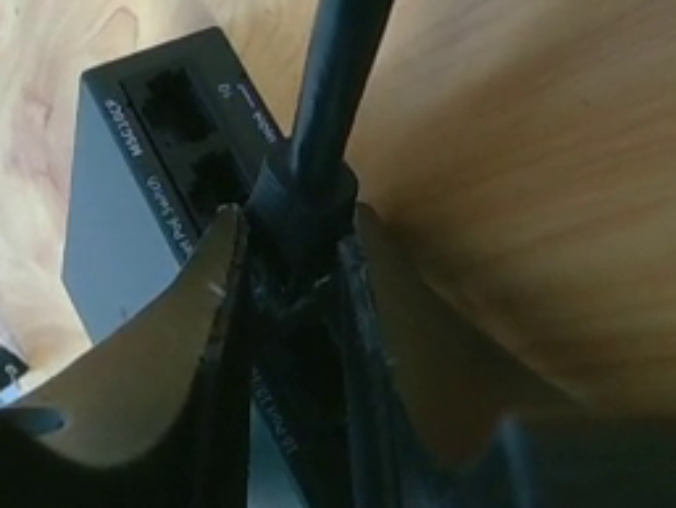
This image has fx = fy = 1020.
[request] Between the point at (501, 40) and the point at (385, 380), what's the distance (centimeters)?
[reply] 4.1cm.
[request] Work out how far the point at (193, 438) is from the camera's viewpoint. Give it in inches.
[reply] 2.9in.
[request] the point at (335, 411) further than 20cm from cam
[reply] Nope.
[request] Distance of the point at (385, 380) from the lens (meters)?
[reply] 0.088m.
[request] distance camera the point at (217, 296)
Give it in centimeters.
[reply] 10.7cm.
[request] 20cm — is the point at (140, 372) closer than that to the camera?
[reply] Yep.
